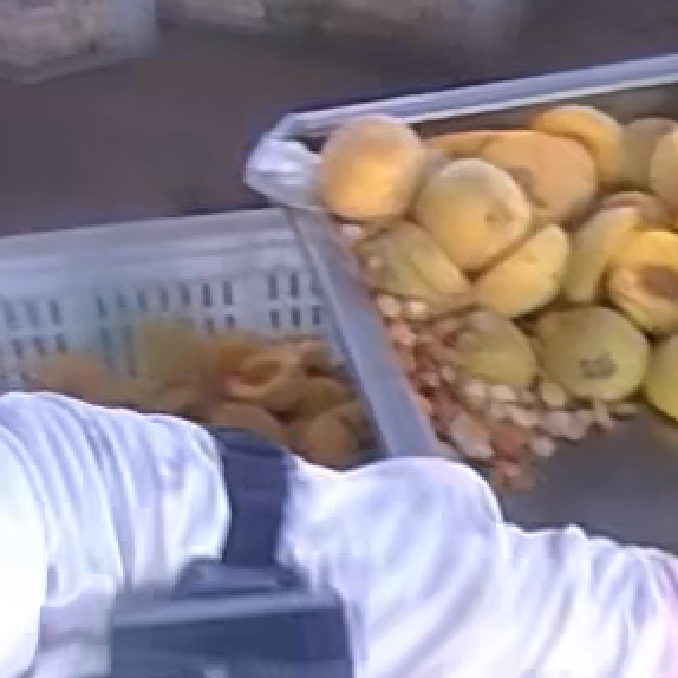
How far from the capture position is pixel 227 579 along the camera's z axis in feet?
1.335

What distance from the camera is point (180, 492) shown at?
417 mm

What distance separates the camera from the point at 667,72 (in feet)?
2.879

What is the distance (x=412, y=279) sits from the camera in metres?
0.719

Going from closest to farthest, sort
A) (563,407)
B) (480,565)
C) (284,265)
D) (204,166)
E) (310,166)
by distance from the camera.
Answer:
1. (480,565)
2. (563,407)
3. (310,166)
4. (284,265)
5. (204,166)

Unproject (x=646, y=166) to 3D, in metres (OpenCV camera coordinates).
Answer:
(0.182, -0.102, 0.813)

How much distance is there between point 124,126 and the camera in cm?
169.2

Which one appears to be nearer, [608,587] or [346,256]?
[608,587]

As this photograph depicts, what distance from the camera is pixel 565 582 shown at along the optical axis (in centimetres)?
43.0

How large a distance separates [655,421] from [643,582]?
287 mm

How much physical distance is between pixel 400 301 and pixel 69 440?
32.2cm

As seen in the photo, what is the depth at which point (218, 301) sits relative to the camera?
1.086 metres

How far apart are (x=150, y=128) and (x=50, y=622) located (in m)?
1.321

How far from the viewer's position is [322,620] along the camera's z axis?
1.299 ft

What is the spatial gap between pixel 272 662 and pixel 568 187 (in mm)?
470

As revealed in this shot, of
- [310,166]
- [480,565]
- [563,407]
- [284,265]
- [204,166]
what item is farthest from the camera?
[204,166]

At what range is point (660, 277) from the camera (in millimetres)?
751

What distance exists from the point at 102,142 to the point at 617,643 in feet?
4.463

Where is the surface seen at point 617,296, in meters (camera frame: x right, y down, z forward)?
(0.151, -0.023, 0.740)

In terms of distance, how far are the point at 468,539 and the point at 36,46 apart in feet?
4.735

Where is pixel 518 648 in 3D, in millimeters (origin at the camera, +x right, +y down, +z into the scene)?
(56, 97, 426)

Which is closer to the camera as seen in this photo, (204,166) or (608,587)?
(608,587)

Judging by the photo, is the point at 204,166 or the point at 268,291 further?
the point at 204,166
